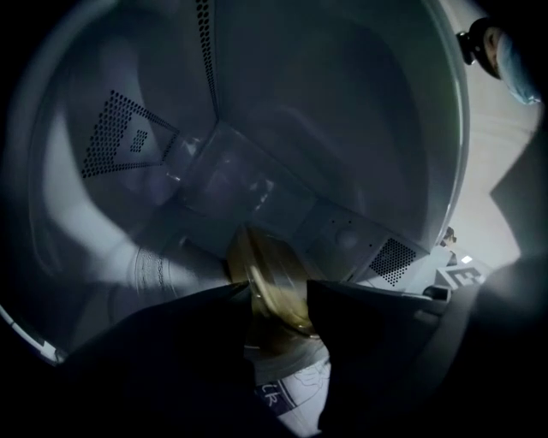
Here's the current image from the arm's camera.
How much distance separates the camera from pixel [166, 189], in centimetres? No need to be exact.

17

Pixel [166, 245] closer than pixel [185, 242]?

yes

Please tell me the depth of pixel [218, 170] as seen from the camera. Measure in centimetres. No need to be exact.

23

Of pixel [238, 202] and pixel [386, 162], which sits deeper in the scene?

pixel [238, 202]

